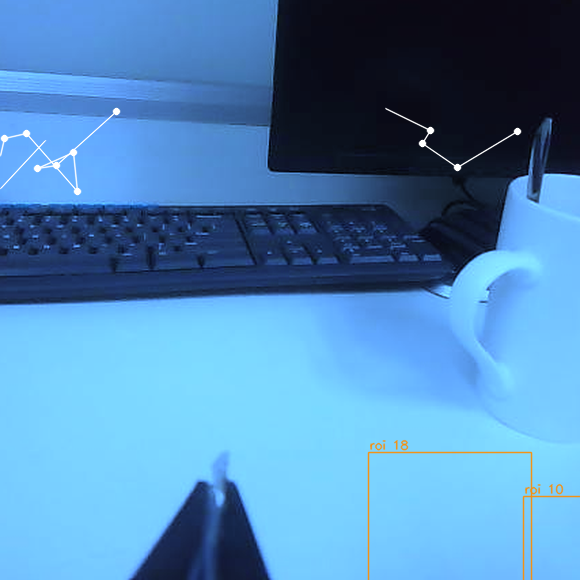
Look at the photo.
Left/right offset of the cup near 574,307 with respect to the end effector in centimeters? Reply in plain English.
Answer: 14.6 centimeters right or so.
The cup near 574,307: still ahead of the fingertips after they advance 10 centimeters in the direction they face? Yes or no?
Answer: yes
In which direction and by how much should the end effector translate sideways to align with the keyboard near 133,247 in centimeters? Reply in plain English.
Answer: It's 9.7 centimeters left.
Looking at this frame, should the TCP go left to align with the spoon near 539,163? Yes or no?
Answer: no
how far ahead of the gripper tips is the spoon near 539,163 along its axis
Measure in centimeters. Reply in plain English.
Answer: Approx. 20.9 centimeters.
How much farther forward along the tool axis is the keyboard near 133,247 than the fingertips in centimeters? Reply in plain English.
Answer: 32.0 centimeters ahead.
